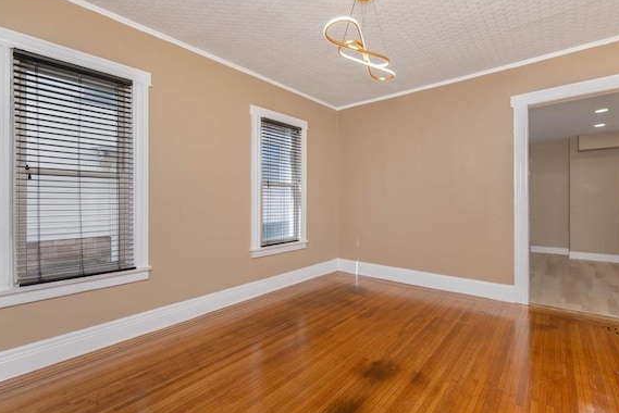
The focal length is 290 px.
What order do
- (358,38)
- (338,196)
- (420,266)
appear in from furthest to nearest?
1. (338,196)
2. (420,266)
3. (358,38)

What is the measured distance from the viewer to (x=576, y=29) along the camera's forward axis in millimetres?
2570

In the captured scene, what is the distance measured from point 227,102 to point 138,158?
3.89 ft

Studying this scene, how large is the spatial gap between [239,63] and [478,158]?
3098mm

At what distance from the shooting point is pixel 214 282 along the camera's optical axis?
127 inches

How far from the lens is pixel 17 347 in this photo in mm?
2077

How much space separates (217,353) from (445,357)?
1.79m

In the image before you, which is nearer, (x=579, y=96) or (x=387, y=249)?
(x=579, y=96)

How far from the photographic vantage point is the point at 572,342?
2.38 meters

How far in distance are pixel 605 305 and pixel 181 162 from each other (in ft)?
15.9

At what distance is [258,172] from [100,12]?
201 centimetres

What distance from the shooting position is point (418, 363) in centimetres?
215

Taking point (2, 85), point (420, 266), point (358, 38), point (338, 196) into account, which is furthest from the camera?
point (338, 196)

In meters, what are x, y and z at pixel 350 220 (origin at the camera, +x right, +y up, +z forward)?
(0.69, -0.22, 4.82)

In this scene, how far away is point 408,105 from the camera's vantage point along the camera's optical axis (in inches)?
162

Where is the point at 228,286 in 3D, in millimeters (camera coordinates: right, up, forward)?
(-915, -911, 3359)

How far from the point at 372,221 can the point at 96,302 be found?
137 inches

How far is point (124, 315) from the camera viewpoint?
2571 mm

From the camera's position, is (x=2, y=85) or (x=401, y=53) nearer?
(x=2, y=85)

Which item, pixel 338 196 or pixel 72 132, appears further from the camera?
pixel 338 196

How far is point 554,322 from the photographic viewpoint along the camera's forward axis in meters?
2.78

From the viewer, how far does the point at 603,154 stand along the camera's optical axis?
574 centimetres

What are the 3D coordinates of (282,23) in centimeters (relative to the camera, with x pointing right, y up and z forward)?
(-24, 163, 257)
